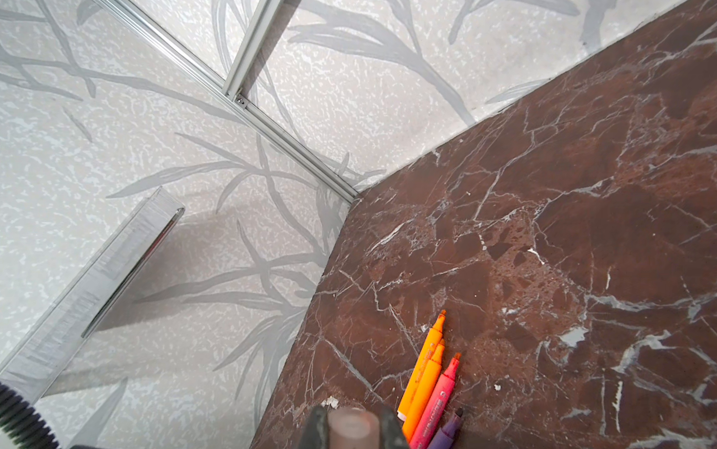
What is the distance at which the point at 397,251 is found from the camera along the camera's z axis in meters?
0.570

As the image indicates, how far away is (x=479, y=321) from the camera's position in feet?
1.185

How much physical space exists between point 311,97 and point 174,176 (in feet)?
1.102

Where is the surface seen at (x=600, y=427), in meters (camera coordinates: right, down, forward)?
(0.169, 0.133, 0.234)

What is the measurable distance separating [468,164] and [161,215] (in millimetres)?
533

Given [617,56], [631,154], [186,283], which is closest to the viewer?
[631,154]

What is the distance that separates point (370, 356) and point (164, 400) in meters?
0.422

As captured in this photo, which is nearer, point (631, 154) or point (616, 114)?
point (631, 154)

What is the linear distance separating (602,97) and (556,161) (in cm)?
8.7

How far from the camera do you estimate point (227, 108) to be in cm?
79.8

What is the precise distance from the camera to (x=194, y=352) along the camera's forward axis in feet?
2.113

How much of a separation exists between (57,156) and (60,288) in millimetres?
227

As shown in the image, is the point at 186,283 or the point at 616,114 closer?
the point at 616,114

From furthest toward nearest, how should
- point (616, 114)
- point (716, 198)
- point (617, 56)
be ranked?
point (617, 56)
point (616, 114)
point (716, 198)

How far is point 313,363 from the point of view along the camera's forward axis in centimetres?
58.4

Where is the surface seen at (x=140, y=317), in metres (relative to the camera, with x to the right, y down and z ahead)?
(-0.414, 0.165, 0.605)

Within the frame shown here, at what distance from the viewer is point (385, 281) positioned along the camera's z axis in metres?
0.550

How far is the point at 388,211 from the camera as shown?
0.682 m

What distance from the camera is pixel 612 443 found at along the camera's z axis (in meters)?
0.224

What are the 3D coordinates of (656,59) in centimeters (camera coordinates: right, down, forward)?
(32.1, -16.6, 37.1)

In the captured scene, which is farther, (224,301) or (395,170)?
(395,170)

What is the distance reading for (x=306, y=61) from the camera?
26.37 inches

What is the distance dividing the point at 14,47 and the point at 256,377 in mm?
744
